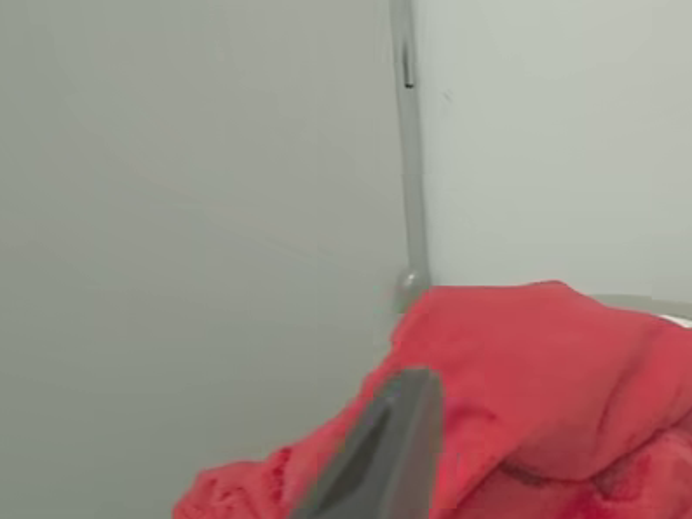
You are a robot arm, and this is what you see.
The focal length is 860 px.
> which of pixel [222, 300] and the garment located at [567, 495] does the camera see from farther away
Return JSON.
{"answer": "pixel [222, 300]"}
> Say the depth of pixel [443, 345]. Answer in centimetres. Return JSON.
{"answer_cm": 30.0}
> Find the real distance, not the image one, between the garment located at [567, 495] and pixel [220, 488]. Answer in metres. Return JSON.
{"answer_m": 0.158}
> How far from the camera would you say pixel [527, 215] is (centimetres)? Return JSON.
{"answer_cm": 85.7}
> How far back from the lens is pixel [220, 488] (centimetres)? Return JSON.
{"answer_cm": 39.3}
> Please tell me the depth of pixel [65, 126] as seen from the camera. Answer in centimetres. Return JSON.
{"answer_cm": 64.5}
